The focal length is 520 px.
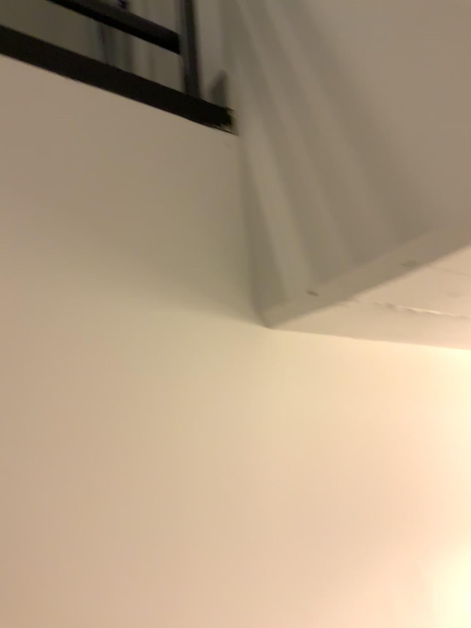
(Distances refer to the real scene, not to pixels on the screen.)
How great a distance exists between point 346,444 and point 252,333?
238mm

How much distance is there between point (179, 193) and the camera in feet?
2.60

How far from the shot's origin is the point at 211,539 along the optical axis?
0.65 metres

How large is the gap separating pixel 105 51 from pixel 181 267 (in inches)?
24.4

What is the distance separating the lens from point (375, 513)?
82 cm

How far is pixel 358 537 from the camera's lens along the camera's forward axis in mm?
802

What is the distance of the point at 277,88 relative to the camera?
82cm

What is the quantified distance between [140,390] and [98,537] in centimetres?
17

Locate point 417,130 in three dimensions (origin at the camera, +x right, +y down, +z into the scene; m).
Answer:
(0.20, -0.20, 0.58)

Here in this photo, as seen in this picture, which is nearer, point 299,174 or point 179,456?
point 179,456

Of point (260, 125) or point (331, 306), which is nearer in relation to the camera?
point (331, 306)

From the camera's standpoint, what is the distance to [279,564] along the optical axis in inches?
27.4

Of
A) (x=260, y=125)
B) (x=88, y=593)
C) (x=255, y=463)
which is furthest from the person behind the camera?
(x=260, y=125)

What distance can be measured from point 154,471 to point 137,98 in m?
0.59

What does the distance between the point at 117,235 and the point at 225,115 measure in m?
0.33

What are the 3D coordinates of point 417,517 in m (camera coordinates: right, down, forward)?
(0.31, 0.35, 0.88)

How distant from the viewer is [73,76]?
0.81m

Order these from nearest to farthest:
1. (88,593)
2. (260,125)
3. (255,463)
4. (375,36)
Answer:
(88,593) < (375,36) < (255,463) < (260,125)

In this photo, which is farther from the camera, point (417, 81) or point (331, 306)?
point (331, 306)

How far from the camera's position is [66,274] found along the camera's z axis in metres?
0.65

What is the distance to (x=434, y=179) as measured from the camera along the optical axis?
0.57 metres

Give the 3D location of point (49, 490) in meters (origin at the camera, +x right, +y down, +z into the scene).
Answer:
(-0.20, 0.19, 0.56)

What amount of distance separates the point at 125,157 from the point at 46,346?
306mm
